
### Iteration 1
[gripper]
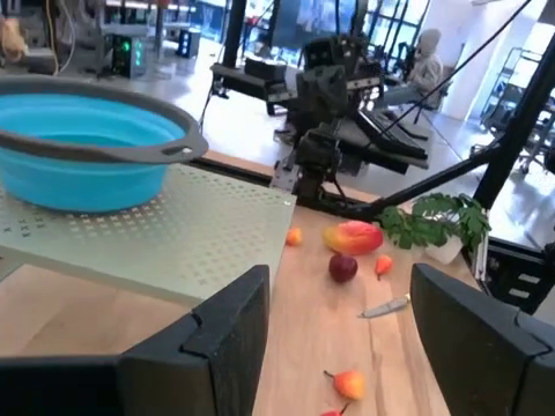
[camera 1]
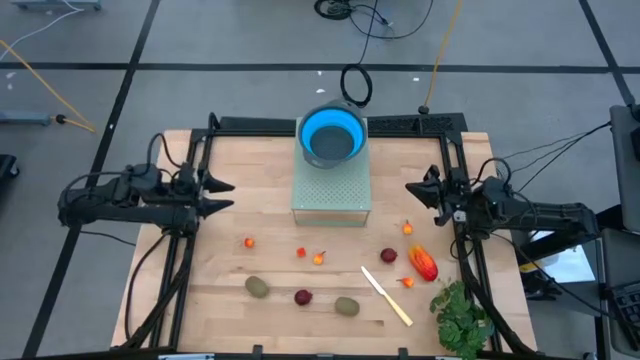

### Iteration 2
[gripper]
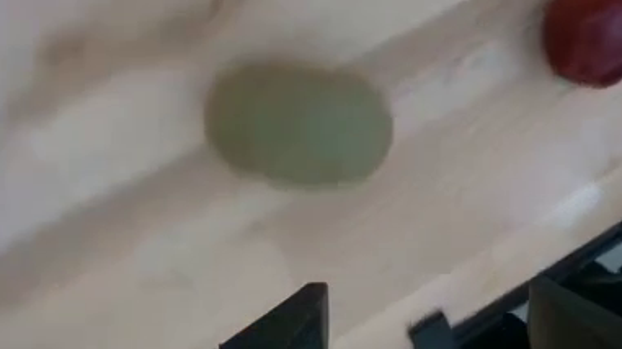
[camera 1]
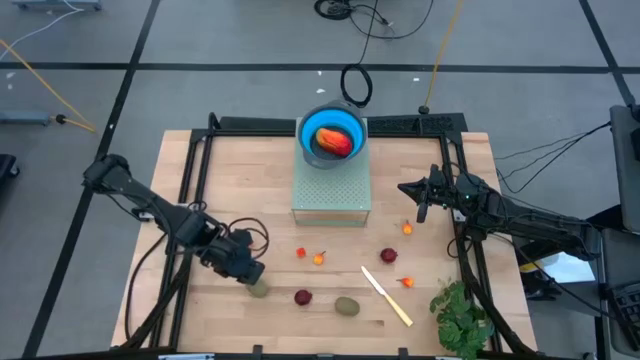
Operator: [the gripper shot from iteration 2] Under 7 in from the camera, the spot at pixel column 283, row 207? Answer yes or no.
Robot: no
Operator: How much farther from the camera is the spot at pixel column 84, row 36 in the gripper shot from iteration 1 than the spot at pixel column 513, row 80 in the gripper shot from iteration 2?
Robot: 153.2 in
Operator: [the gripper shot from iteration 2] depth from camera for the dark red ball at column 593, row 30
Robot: 8.4 in
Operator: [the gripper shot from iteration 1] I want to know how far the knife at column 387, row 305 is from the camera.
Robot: 22.4 in
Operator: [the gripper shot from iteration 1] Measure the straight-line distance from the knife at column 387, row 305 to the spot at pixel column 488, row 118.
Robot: 192.2 in
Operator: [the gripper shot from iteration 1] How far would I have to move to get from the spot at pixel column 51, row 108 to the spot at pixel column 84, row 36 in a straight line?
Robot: 177.3 in
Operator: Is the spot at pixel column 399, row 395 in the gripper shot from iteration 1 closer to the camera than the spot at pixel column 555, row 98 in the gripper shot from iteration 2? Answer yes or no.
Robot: no
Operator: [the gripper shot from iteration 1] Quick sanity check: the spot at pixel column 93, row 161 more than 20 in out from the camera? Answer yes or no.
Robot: no
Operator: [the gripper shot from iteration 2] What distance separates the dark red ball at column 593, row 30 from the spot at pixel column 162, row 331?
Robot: 9.5 in
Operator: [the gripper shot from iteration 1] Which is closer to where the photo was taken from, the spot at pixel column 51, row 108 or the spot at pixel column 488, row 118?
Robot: the spot at pixel column 51, row 108
